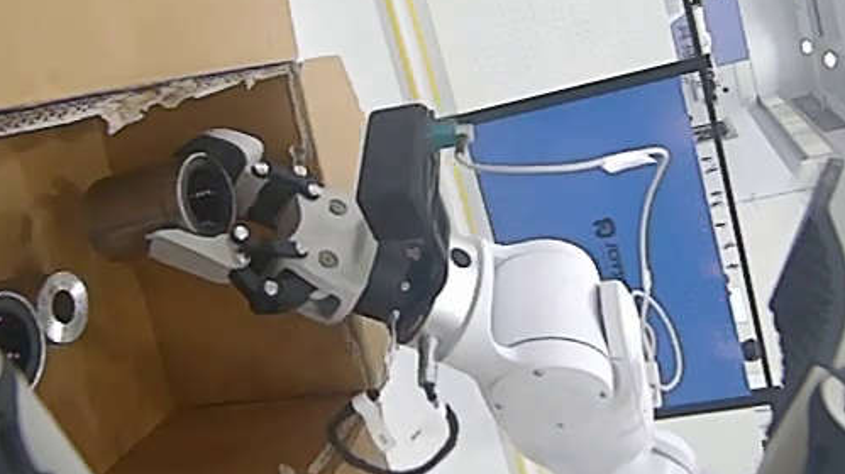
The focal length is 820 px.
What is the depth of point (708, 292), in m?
3.235
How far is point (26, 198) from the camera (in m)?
0.477
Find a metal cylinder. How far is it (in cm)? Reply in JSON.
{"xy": [176, 197], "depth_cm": 43.0}
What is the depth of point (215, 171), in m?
0.465
